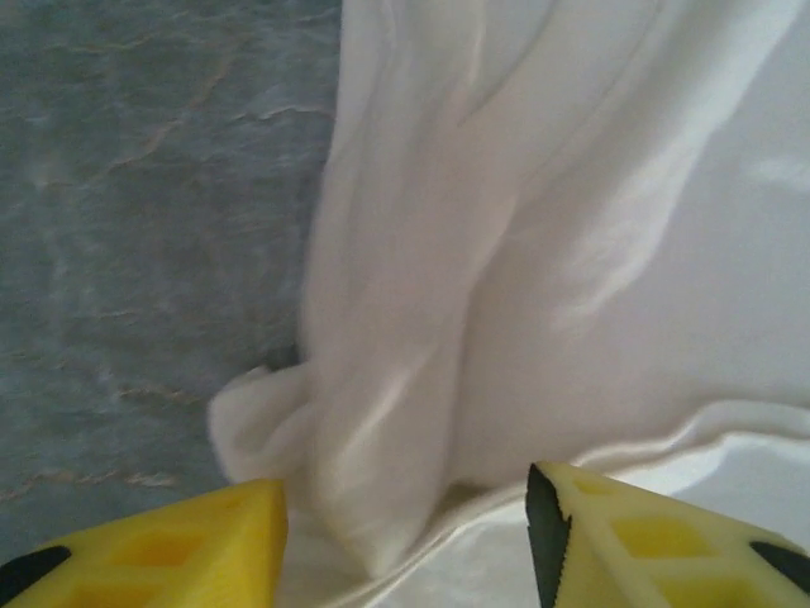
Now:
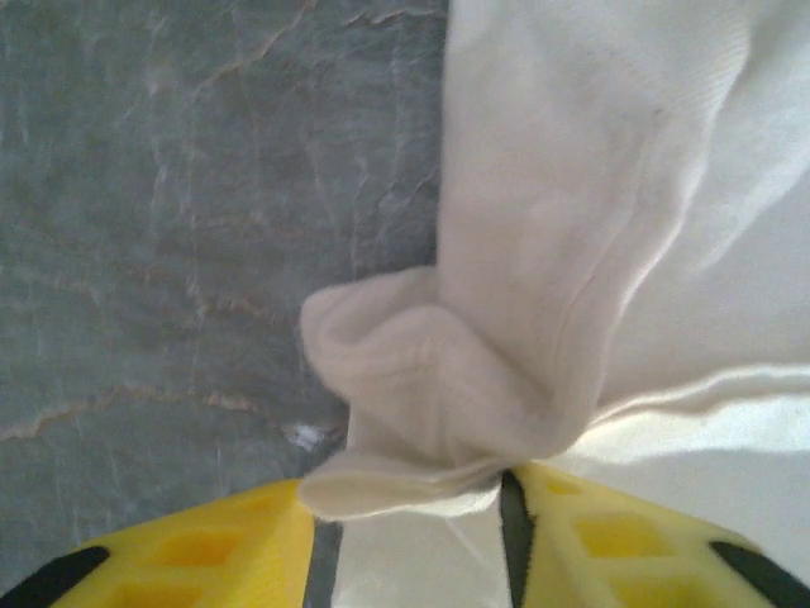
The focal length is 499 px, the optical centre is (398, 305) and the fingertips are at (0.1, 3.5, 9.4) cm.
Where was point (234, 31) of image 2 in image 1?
[122, 124]
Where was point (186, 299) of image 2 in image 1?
[99, 386]
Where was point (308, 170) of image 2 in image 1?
[209, 260]
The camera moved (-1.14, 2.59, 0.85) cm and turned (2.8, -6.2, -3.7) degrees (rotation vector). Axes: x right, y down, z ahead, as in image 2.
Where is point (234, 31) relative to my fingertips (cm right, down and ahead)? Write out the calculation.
Match in image 1: (122, 124)
Lens distortion: small
Corrected for the turn = (122, 124) rotated by (-2.8, 6.2, 3.7) degrees = (203, 145)
Parallax in y = 145 - 31 = 114 px
Pixels from centre = 145 - 305 = -160 px
Depth = (focal length × move down - pixels from centre × move ahead) / parallax = (499 × 2.59 - (-160) × 0.85) / 114 = (1292.41 - (-136)) / 114 = 1428.41 / 114 = 12.5 cm
Right of the camera = (x - centre x) × depth / focal length = (234 - 398) × 12.5 / 499 = -4.1 cm
Down from the camera = (y - centre y) × depth / focal length = (31 - 305) × 12.5 / 499 = -6.9 cm
Offset = (right, down, depth) - fingertips = (-4.1, -6.9, 12.5) - (0.1, 3.5, 9.4) = (-4.2, -10.4, 3.1) cm
Between the fingers? no
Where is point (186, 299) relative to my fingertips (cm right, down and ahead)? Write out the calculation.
Match in image 1: (99, 386)
Lens distortion: small
Corrected for the turn = (99, 386) rotated by (-2.8, 6.2, 3.7) degrees = (161, 389)
Parallax in y = 389 - 299 = 90 px
Pixels from centre = 389 - 305 = 84 px
Depth = (focal length × move down - pixels from centre × move ahead) / parallax = (499 × 2.59 - 84 × 0.85) / 90 = (1292.41 - 71.4) / 90 = 1221.01 / 90 = 13.6 cm
Right of the camera = (x - centre x) × depth / focal length = (186 - 398) × 13.6 / 499 = -5.8 cm
Down from the camera = (y - centre y) × depth / focal length = (299 - 305) × 13.6 / 499 = -0.2 cm
Offset = (right, down, depth) - fingertips = (-5.8, -0.2, 13.6) - (0.1, 3.5, 9.4) = (-5.9, -3.7, 4.2) cm
Between the fingers? no
